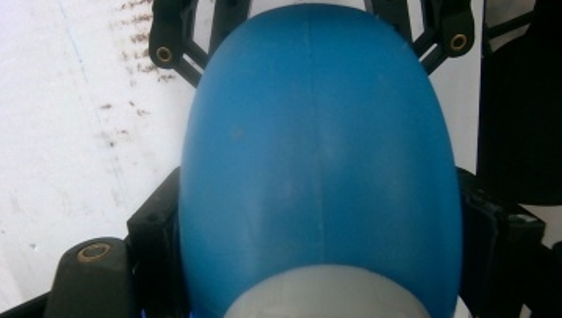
- Tell me how far into the scene the pale grey cap near (x=329, y=315) sits, measured from the camera. In centimetres, please. A rough figure will do.
- 5 cm
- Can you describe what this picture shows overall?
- A smooth, rounded blue object, which looks like a plastic bottle, fills the middle of the view, with a pale grey rounded part at its lower end. Black gripper parts with brass-coloured fittings sit on both sides of it. Behind them is a whitish surface with some brown marks on the left, and a dark area on the right.
- Compute the depth of the plain bright blue bottle near (x=317, y=162) in camera coordinates. In centimetres, please. A rough figure will do.
- 6 cm
- what is distance of pixel (x=354, y=271) to the camera
In centimetres, please. A rough figure will do.
- 6 cm
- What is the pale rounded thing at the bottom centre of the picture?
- It looks like the grey cap of a bottle.
- Estimate how far the pale grey cap near (x=329, y=315) lies from the plain bright blue bottle near (x=317, y=162) in the physical scene. In centimetres, please. A rough figure will do.
- 3 cm
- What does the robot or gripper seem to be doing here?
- It seems to be grasping or about to grasp a blue bottle-like object between its black fingers.
